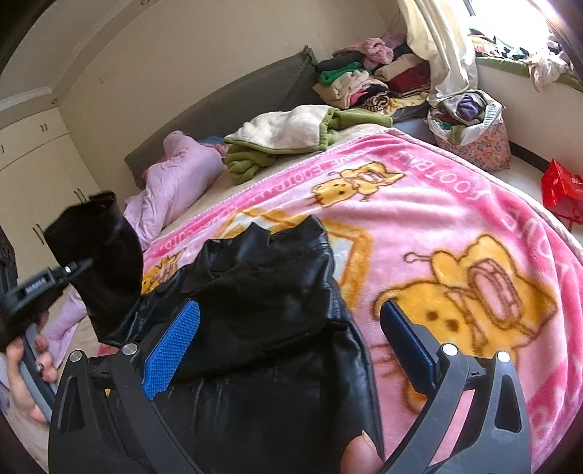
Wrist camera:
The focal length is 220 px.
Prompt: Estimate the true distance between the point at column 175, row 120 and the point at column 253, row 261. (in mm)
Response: Straight line: 2170 millimetres.

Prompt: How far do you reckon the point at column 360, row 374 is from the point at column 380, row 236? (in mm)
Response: About 210 millimetres.

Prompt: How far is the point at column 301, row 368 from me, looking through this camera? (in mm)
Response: Looks like 210 millimetres.

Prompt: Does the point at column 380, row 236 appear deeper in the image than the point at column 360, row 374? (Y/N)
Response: Y

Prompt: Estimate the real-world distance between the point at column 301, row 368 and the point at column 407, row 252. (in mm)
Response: Around 196 millimetres.

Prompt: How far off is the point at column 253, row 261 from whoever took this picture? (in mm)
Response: About 334 millimetres from the camera.

